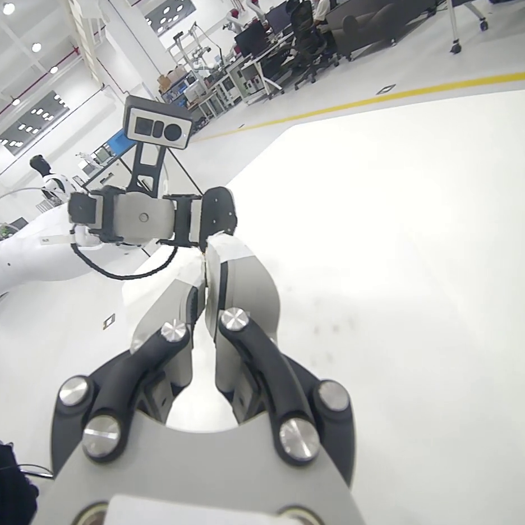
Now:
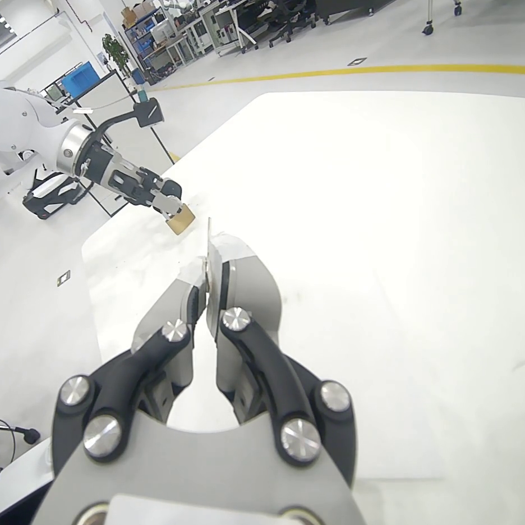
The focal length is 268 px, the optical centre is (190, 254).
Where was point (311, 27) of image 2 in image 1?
[334, 66]
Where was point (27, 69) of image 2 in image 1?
[79, 137]
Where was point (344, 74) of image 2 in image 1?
[373, 103]
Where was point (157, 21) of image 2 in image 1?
[189, 83]
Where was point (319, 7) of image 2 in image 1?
[340, 46]
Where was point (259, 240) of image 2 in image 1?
[296, 267]
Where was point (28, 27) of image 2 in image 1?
[79, 101]
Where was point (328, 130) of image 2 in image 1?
[361, 151]
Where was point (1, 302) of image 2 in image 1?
[51, 346]
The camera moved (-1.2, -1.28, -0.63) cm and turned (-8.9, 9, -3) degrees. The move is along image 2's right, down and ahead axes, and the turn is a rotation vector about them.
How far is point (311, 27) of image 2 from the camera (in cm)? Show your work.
Match in image 1: (334, 66)
Lens distortion: too large to triangulate
Depth ≈ 368.1 cm
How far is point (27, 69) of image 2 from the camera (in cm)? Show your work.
Match in image 1: (79, 137)
Lens distortion: too large to triangulate
Depth ≈ 509.9 cm
